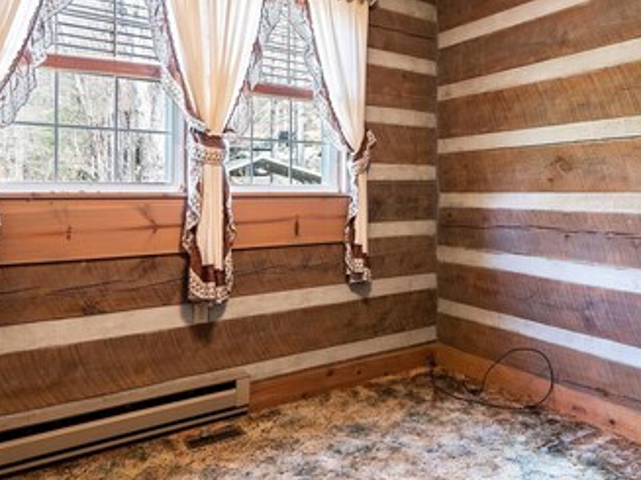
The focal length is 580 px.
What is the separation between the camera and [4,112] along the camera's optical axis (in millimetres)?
2524

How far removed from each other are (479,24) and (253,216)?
70.0 inches

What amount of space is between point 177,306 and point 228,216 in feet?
1.64

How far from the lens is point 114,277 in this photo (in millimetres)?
2829

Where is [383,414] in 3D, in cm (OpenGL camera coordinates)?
(35, -91, -303)

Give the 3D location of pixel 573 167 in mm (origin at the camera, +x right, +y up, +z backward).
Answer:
(1318, 379, -2812)

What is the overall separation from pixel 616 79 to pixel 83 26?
8.15 feet

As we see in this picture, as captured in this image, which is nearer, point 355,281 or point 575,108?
point 575,108

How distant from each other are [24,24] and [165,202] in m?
0.91

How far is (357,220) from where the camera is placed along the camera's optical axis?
11.0 feet

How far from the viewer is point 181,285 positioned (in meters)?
2.98

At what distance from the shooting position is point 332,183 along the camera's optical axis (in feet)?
11.4

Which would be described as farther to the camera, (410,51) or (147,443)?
(410,51)

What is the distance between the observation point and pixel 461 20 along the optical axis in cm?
349

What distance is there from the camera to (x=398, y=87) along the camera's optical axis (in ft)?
11.7

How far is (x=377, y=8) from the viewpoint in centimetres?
345

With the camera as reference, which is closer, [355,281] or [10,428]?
[10,428]

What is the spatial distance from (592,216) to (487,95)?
1035 millimetres

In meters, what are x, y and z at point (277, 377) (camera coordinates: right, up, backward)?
(-0.21, -0.74, -3.23)

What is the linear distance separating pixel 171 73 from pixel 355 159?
1.09 metres

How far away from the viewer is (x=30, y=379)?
2681 mm
